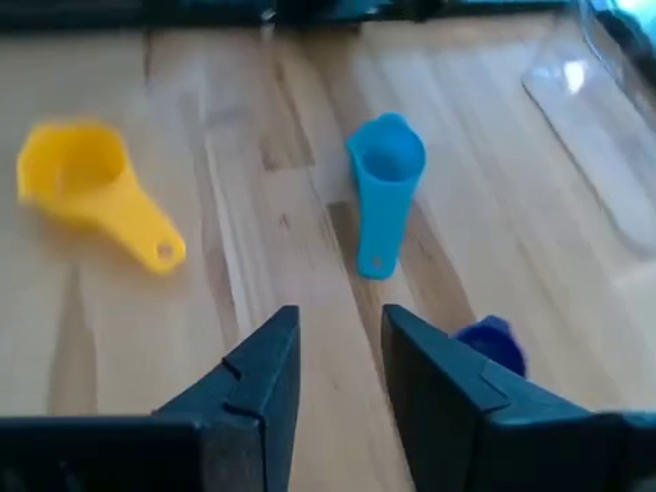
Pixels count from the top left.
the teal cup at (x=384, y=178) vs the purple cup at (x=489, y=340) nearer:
the purple cup
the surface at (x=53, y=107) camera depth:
36.5 cm
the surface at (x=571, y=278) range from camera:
37.7 cm
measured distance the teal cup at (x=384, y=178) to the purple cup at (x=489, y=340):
15.4 cm
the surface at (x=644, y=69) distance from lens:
52.0 cm
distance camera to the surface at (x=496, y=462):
5.7 cm
